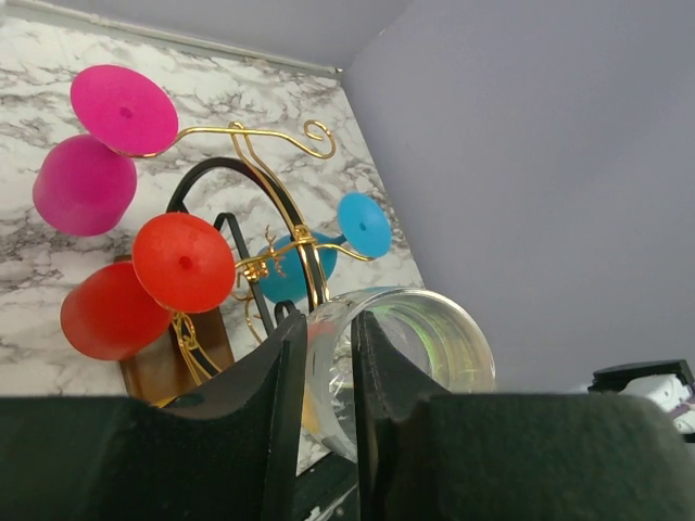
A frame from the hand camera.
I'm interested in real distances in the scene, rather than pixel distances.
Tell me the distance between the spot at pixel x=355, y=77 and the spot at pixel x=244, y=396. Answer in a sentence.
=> That's roughly 1073 mm.
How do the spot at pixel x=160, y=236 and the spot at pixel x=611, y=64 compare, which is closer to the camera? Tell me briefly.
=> Going with the spot at pixel x=160, y=236.
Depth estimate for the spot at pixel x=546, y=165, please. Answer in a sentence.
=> The depth is 794 mm.
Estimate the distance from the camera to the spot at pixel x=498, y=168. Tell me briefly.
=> Around 856 mm.
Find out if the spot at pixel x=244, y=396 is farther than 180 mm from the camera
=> no
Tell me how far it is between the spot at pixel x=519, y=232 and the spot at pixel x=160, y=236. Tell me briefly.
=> approx 733 mm
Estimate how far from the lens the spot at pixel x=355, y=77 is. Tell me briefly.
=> Around 1033 mm.
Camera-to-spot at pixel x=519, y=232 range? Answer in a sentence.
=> I'd estimate 852 mm.
